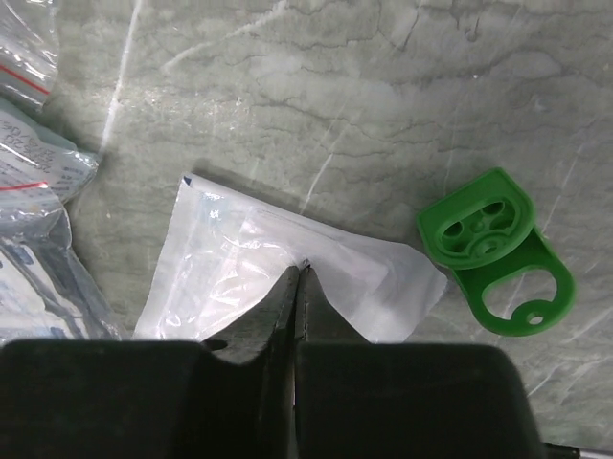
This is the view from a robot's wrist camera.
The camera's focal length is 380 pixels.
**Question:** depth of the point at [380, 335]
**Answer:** 0.167 m

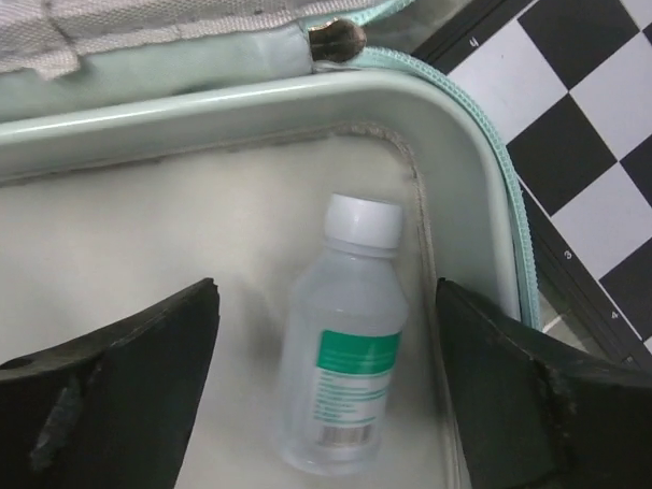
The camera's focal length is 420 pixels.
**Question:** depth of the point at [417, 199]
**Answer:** 0.174 m

